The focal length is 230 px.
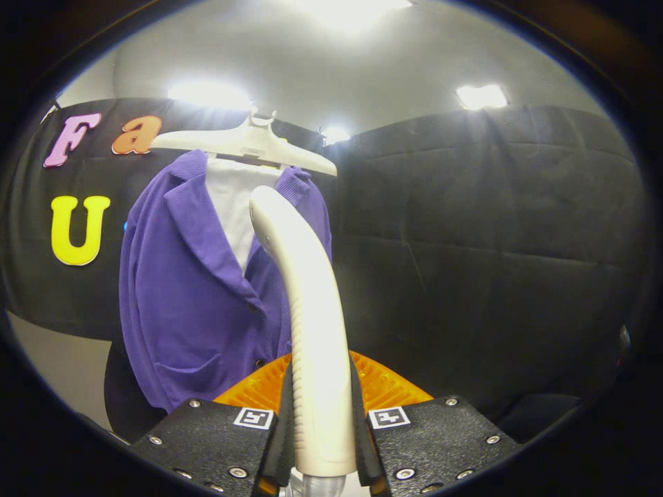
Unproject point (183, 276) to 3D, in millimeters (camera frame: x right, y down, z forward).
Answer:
(-210, 44, 271)

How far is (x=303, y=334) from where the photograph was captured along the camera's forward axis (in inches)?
4.13

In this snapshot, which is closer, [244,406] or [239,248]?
[244,406]

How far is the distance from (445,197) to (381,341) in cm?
61.9

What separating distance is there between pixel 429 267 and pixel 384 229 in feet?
0.81

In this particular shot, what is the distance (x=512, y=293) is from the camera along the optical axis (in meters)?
0.44

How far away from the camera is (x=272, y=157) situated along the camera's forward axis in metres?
0.38

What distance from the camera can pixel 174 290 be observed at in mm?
263

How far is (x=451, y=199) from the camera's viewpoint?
0.62m

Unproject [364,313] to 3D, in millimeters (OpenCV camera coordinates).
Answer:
(131, 290, 851)

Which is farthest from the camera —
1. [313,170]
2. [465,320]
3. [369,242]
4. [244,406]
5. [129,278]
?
[369,242]

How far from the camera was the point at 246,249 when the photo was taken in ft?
1.09

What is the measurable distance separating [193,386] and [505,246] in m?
0.78

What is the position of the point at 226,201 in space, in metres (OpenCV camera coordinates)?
(-0.162, -0.086, 0.318)

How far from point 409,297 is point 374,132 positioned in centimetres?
83.3

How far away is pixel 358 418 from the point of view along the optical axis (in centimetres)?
6.1

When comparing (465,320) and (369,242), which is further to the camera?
(369,242)

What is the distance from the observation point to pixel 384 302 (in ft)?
2.57

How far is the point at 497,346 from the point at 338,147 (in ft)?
4.00

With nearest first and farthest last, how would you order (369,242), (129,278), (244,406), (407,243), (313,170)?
(244,406) < (129,278) < (313,170) < (407,243) < (369,242)

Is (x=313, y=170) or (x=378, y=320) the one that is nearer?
(x=313, y=170)

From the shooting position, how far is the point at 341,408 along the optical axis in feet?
0.24

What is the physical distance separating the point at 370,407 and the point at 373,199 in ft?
2.89
